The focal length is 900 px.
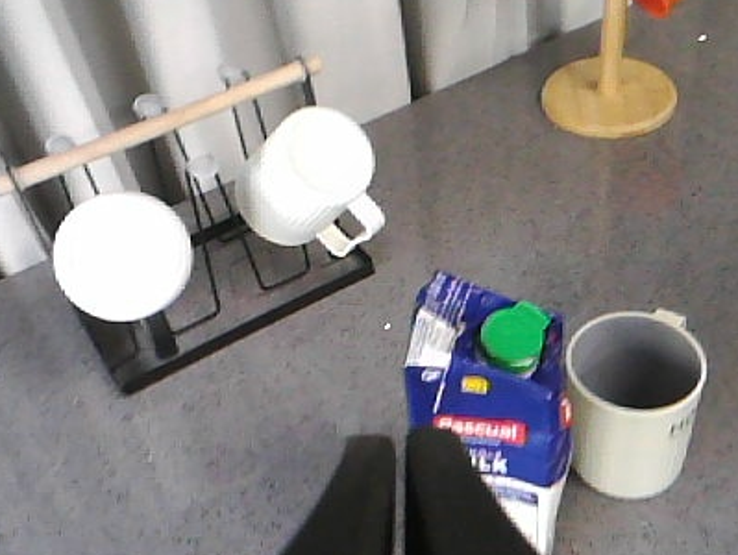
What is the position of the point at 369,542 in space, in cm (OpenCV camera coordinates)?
(0.0, 2.5, 8.6)

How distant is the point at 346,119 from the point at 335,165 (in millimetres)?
37

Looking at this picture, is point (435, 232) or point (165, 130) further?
point (435, 232)

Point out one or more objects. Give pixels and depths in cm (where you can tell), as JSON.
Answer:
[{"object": "milk", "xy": [491, 413], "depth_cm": 44.9}, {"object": "cup", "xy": [639, 400]}]

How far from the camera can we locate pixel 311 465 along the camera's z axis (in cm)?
64.6

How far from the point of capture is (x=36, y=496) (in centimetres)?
65.7

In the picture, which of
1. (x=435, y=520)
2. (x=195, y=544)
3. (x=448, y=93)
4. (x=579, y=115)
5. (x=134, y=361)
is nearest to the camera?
(x=435, y=520)

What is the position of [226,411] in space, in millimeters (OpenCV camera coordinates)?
(-106, 100, 690)

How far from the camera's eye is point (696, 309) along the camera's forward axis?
0.690 meters

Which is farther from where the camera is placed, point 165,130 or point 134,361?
point 134,361

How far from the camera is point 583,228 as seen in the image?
0.774 m

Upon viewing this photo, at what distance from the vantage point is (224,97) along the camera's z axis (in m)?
0.670

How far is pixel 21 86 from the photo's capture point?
0.735 m

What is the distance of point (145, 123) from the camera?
656mm

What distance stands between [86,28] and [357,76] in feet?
0.842

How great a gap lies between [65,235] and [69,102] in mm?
186

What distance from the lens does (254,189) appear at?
693mm

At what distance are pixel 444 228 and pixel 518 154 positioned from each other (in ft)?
0.393
